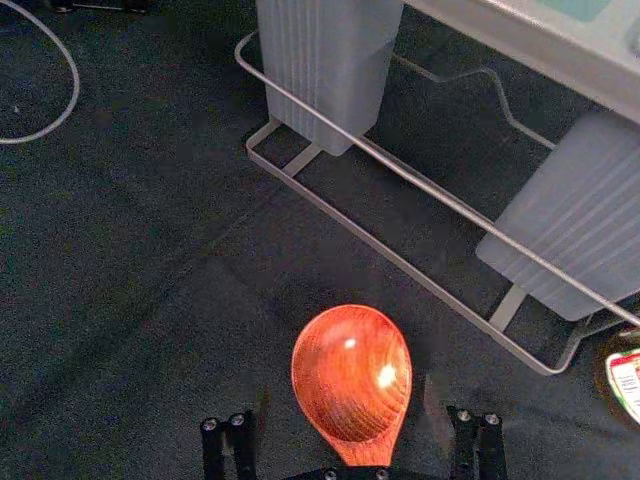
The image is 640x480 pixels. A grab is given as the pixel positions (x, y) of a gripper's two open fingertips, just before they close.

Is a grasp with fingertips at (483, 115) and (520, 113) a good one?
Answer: Yes

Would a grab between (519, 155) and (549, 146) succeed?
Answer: Yes

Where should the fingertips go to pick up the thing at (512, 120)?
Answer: [[488, 120], [521, 116]]

